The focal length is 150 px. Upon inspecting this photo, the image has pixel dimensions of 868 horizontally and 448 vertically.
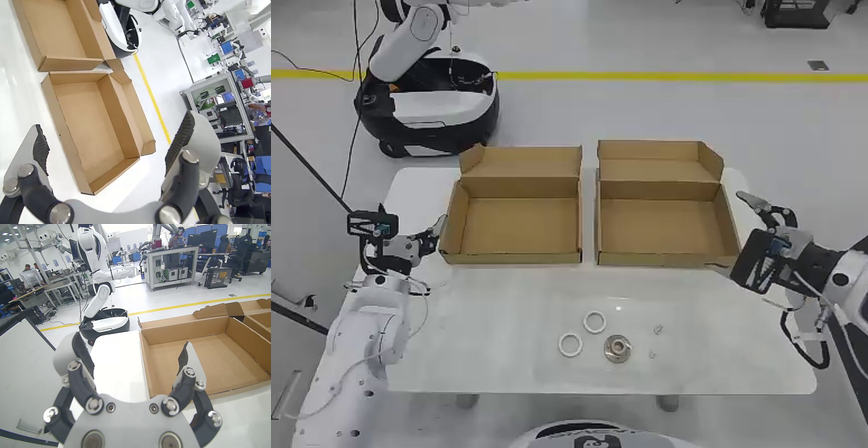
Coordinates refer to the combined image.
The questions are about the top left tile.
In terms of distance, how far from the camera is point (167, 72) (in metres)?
2.912

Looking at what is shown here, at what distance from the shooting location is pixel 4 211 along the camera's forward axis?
0.060 metres

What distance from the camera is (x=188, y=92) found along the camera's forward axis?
10.296 ft

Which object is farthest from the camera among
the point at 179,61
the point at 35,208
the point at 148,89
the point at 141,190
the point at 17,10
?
the point at 179,61

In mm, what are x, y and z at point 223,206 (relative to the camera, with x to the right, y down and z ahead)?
(1904, 2051, 3185)

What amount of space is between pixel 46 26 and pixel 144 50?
223.5 centimetres

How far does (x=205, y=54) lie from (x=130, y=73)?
454.1cm

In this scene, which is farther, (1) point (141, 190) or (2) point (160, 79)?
(2) point (160, 79)

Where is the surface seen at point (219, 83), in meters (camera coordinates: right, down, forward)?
(1.530, -0.515, 2.869)

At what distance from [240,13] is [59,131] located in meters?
6.275

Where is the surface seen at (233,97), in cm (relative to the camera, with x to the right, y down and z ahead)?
(178.5, -25.9, 283.6)

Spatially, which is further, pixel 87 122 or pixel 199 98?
pixel 199 98

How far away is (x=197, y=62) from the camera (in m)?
4.569

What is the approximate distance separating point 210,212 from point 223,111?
3625 millimetres

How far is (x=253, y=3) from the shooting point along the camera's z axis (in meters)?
4.418

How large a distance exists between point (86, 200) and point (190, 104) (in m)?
3.044

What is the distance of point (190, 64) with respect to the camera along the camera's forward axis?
13.378 ft

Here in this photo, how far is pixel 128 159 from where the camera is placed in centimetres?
51.4

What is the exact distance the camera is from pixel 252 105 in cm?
309.8

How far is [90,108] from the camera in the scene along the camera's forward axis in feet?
1.561

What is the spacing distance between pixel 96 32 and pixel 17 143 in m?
0.631

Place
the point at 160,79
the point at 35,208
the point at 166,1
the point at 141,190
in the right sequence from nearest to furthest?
the point at 35,208, the point at 166,1, the point at 141,190, the point at 160,79
